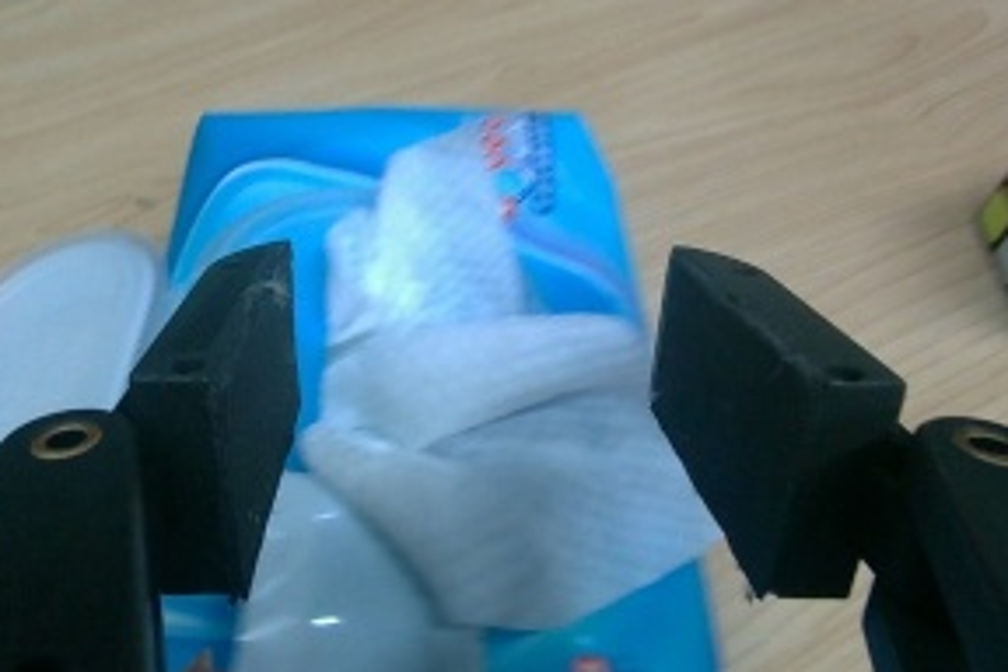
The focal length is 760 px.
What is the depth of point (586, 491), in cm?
14.0
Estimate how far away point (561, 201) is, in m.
0.194
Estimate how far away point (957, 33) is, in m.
0.345
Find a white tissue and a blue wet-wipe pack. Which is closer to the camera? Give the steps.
White tissue: at (484, 442), depth: about 14.2 cm
Blue wet-wipe pack: at (281, 166), depth: about 19.3 cm
Comparison: 14.2 < 19.3
Closer to the camera: white tissue
